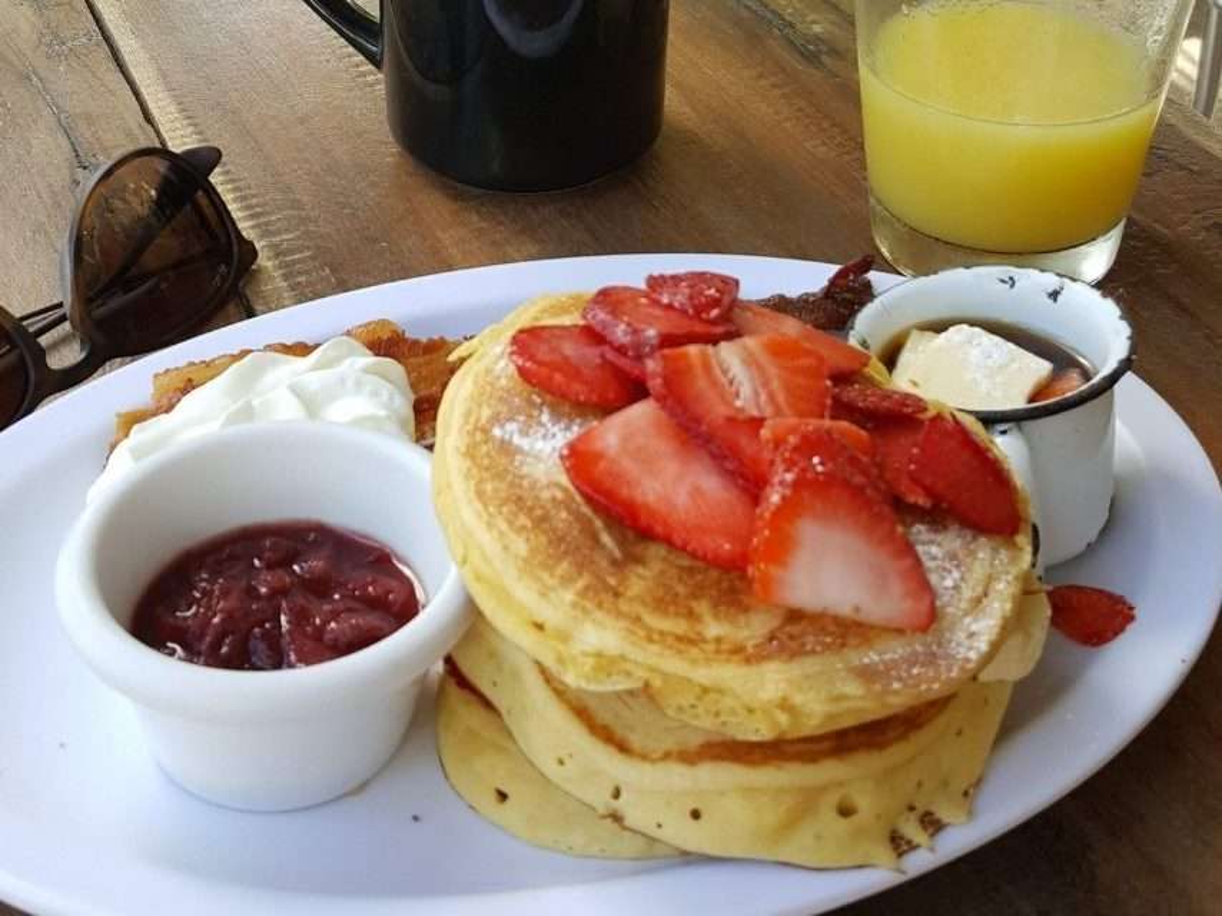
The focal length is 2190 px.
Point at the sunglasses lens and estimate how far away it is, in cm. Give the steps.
Location: (150, 254)
Edge pixels: (138, 351), (162, 158)
Apparent size = sqrt((162 - 138)**2 + (351 - 158)**2) = 194 px
Real size ~ 5.5 cm
Distance = focal length * real size / apparent size = 2190 * 5.5 / 194 = 62.1 cm
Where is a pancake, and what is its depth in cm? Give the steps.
Location: (670, 591)
Edge pixels: (434, 475), (953, 690)
Apparent size = sqrt((953 - 434)**2 + (690 - 475)**2) = 562 px
Real size ~ 10.6 cm
Distance = focal length * real size / apparent size = 2190 * 10.6 / 562 = 41.3 cm
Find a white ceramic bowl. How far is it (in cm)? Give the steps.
Location: (262, 706)
Edge pixels: (251, 425), (276, 809)
Apparent size = sqrt((276 - 251)**2 + (809 - 425)**2) = 385 px
Real size ~ 7.8 cm
Distance = focal length * real size / apparent size = 2190 * 7.8 / 385 = 44.4 cm
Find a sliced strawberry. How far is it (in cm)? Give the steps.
Location: (661, 484)
Edge pixels: (584, 431), (749, 544)
Apparent size = sqrt((749 - 584)**2 + (544 - 431)**2) = 200 px
Real size ~ 3.9 cm
Distance = focal length * real size / apparent size = 2190 * 3.9 / 200 = 42.7 cm
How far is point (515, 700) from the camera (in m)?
0.437
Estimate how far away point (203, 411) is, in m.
0.501
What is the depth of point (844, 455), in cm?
41.5
